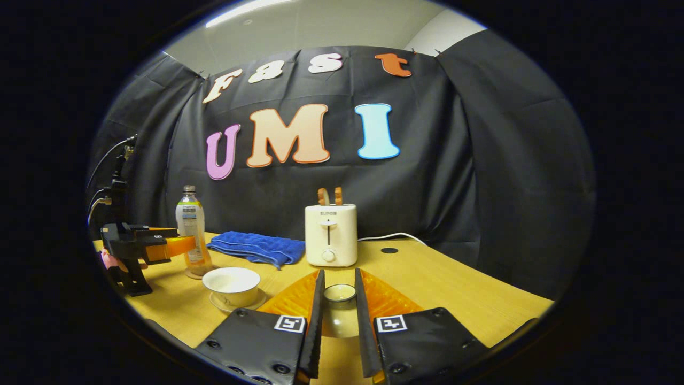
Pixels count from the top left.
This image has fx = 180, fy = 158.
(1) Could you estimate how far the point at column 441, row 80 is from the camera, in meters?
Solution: roughly 0.626 meters
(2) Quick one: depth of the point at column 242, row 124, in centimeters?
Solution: roughly 71.5 centimeters
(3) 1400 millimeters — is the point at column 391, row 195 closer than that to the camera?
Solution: yes
